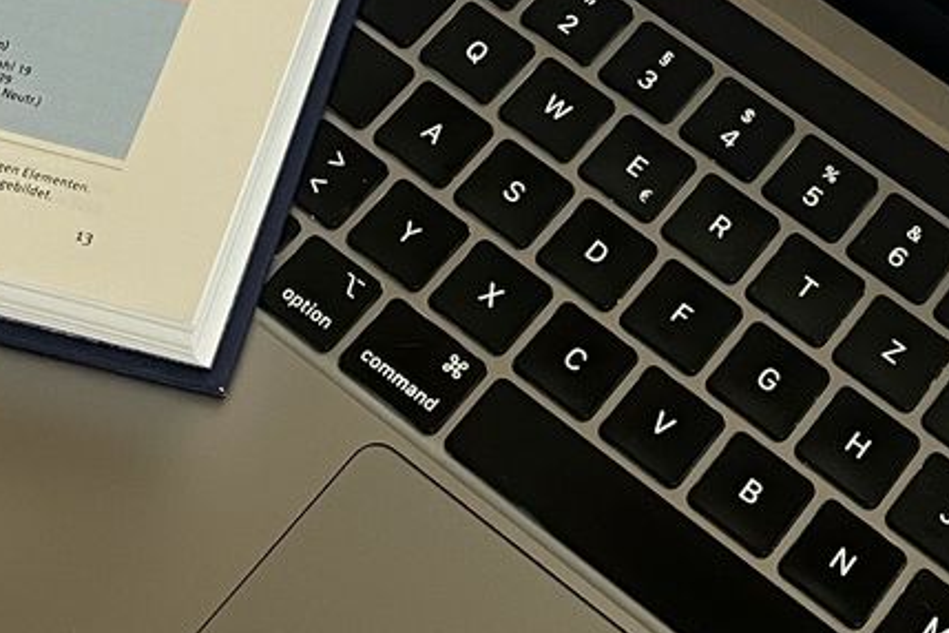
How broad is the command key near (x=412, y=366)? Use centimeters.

2.1 centimeters

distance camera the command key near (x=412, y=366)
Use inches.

21.2 inches

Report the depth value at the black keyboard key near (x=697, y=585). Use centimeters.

52.6 centimeters

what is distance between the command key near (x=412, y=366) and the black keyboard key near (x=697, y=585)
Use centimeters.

5.9 centimeters

